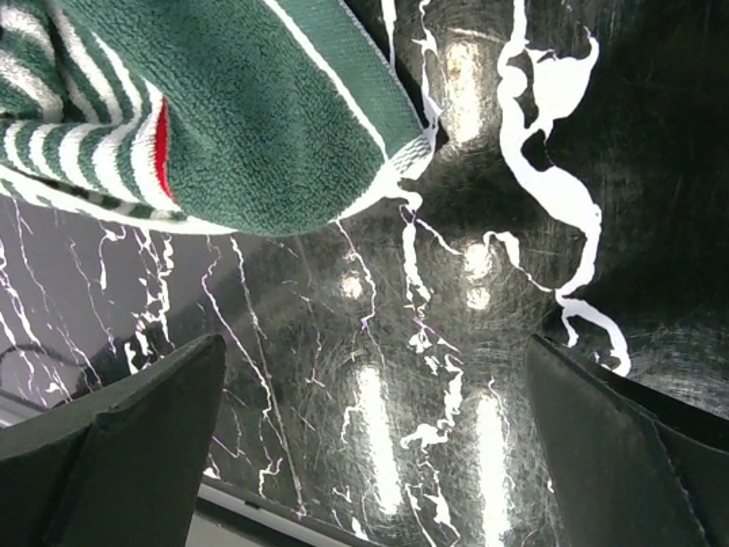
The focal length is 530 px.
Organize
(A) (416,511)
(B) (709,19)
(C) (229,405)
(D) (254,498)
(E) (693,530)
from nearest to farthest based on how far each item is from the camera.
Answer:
(E) (693,530)
(B) (709,19)
(A) (416,511)
(C) (229,405)
(D) (254,498)

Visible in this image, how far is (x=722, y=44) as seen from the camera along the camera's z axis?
10.4cm

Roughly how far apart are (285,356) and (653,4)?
0.563 ft

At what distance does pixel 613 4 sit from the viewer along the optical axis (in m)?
0.111

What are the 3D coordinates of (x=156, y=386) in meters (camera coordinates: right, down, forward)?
(-0.041, 0.022, 0.106)

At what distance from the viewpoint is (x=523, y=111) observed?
0.426 ft

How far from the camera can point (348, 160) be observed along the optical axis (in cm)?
15.5

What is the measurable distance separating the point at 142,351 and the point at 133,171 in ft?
0.461

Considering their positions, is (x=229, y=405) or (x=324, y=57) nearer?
(x=324, y=57)

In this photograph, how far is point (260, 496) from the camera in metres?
0.284

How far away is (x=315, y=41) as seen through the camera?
148 mm

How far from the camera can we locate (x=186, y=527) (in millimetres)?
123

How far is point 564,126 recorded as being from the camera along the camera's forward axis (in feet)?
0.415

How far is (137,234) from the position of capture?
23.8 cm

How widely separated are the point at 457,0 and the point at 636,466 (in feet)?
0.355

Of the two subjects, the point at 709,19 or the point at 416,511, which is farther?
the point at 416,511

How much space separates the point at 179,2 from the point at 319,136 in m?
0.056

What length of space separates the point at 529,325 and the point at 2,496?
0.130 m

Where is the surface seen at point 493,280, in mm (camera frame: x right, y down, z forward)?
(38, 2, 155)

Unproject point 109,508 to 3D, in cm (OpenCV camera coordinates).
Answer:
(-4.2, 3.9, 8.7)

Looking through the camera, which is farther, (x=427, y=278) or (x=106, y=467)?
(x=427, y=278)

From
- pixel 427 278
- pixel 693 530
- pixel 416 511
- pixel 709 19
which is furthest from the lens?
pixel 416 511

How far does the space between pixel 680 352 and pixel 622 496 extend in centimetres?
6.2
